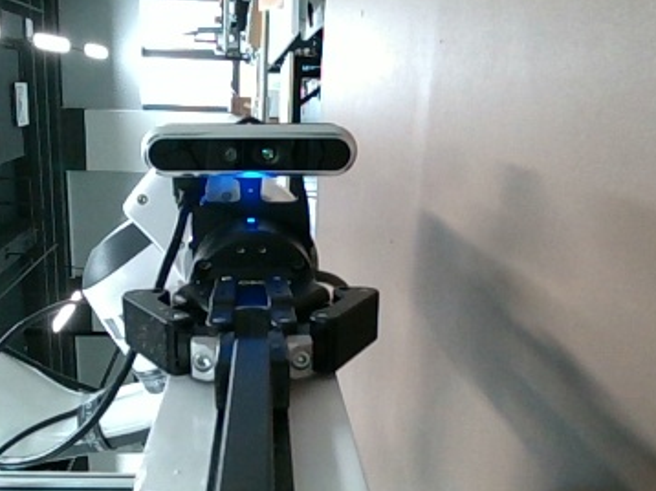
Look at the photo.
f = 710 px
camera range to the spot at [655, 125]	28 cm
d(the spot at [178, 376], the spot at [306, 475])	9 cm
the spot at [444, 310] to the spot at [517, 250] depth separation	13 cm
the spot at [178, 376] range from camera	29 cm
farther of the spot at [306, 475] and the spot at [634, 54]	the spot at [634, 54]
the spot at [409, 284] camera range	66 cm
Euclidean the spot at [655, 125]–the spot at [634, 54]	4 cm
